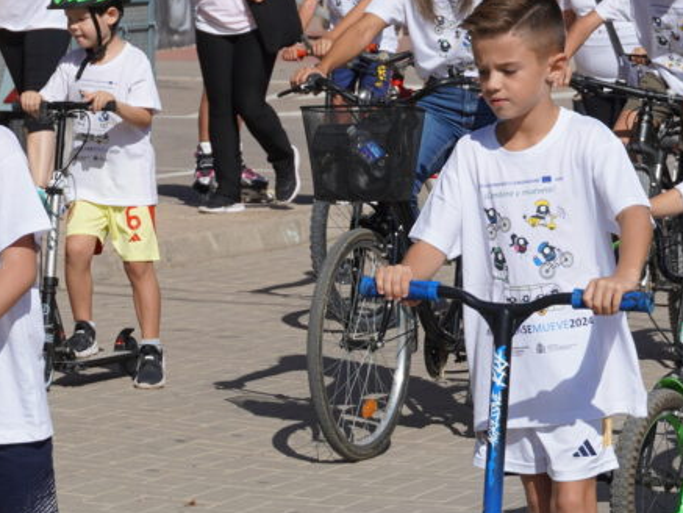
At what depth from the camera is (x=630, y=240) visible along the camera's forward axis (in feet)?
18.5

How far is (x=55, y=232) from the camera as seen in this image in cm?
1031

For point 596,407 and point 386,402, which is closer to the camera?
point 596,407

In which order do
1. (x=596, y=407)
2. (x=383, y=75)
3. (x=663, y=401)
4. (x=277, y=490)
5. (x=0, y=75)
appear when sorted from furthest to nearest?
(x=0, y=75) → (x=383, y=75) → (x=277, y=490) → (x=663, y=401) → (x=596, y=407)

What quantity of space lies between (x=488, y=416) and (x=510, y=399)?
0.15 meters

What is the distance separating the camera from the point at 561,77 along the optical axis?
23.2 ft

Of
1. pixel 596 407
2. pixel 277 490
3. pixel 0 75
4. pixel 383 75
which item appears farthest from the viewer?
pixel 0 75

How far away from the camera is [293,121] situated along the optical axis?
2131cm

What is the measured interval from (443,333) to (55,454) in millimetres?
1557

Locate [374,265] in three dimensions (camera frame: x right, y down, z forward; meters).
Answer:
(0.12, 0.03, 9.23)

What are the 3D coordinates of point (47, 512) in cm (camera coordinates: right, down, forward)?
(-61, 53, 545)

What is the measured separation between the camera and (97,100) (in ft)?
31.9

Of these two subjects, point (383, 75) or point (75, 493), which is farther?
point (383, 75)

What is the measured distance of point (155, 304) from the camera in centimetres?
1019

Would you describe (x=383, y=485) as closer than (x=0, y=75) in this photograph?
Yes

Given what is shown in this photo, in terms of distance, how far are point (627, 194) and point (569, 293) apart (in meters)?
0.46

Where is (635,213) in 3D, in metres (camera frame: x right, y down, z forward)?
(0.64, -0.09, 5.74)

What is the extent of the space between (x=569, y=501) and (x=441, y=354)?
4.23 m

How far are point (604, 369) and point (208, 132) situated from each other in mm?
10023

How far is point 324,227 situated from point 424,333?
1982 mm

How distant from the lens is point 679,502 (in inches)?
291

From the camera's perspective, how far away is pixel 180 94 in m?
24.2

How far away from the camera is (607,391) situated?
229 inches
